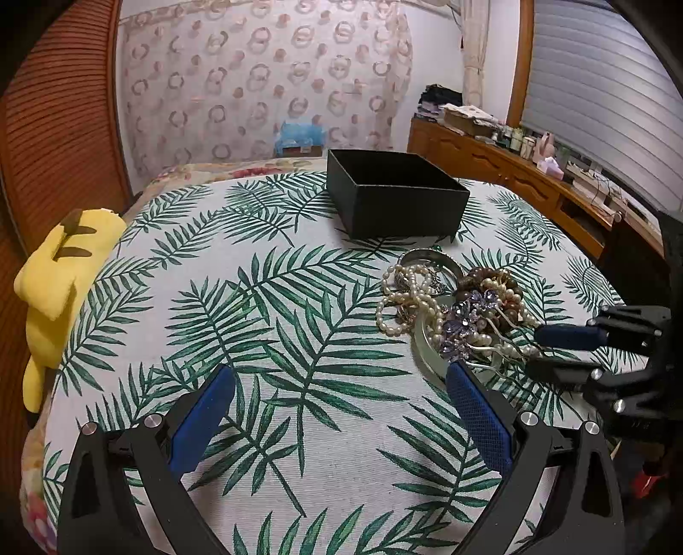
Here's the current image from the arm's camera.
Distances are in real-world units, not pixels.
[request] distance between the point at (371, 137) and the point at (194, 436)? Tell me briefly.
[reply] The point at (371, 137) and the point at (194, 436) are 232.1cm apart.
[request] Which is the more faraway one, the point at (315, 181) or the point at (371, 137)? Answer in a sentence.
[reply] From the camera's viewpoint, the farther of the point at (315, 181) and the point at (371, 137) is the point at (371, 137).
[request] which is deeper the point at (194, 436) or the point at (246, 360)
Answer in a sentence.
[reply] Between the point at (194, 436) and the point at (246, 360), the one lying at greater depth is the point at (246, 360).
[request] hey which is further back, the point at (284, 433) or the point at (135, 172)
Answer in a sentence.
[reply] Between the point at (284, 433) and the point at (135, 172), the object deeper in the scene is the point at (135, 172).
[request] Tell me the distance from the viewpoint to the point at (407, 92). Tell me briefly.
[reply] The point at (407, 92) lies at roughly 172.3cm from the camera.
